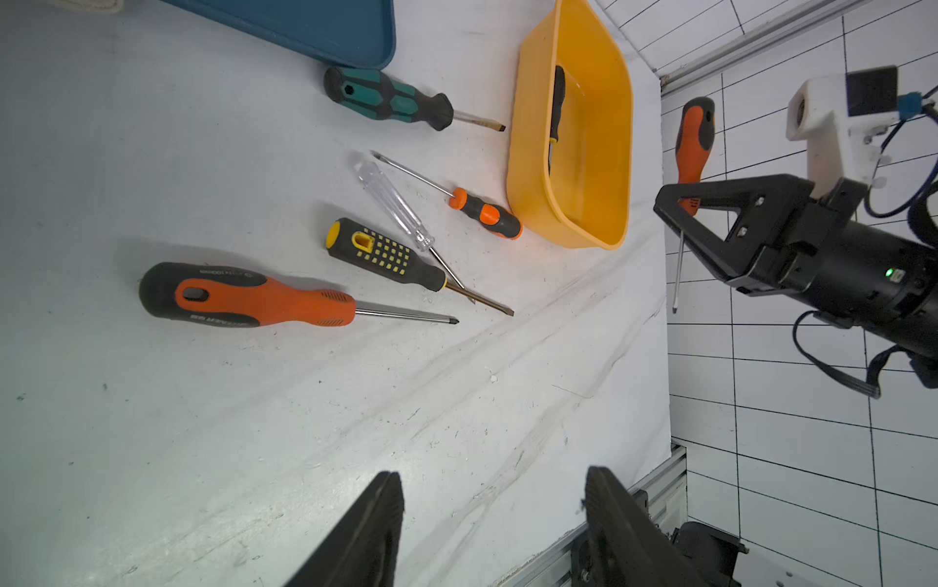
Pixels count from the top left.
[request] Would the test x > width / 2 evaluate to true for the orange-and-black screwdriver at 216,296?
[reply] no
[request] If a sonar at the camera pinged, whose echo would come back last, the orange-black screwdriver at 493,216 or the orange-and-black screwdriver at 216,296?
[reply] the orange-black screwdriver
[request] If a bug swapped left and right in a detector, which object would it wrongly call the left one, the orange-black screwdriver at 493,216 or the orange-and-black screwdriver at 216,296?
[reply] the orange-black screwdriver
